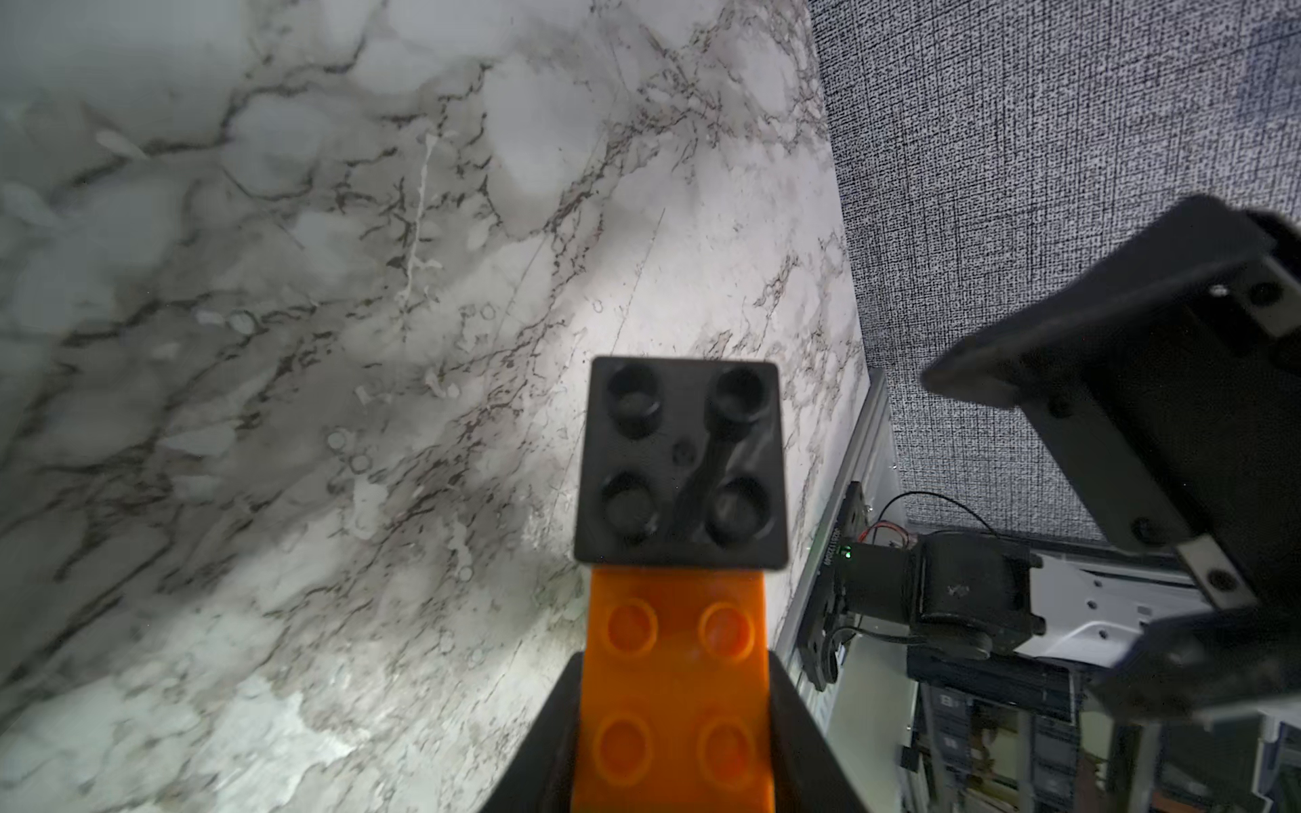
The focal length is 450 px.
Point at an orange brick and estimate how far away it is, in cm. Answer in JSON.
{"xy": [675, 658], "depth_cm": 7.2}
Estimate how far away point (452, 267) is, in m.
0.140
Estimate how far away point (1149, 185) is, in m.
0.422
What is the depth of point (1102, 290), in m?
0.110
